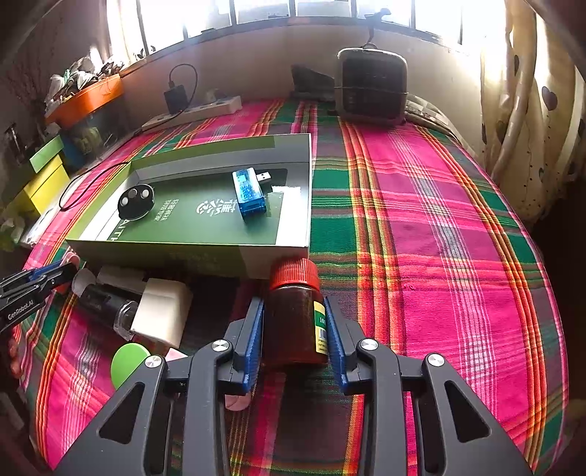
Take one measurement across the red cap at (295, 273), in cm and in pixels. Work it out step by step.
Real size ≈ 2.5 cm
Edges: (270, 273), (317, 274)
Size in the image = √((317 - 270)² + (274 - 273)²) = 47 px
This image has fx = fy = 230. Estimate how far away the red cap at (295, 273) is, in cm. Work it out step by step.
Distance from the camera = focal length × real size / size in the image = 230 × 2.5 / 47 = 12.2 cm
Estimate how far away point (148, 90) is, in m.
0.44
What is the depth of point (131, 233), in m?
0.18
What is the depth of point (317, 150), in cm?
25.8
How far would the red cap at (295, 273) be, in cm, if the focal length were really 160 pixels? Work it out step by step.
Distance from the camera = focal length × real size / size in the image = 160 × 2.5 / 47 = 8.5 cm
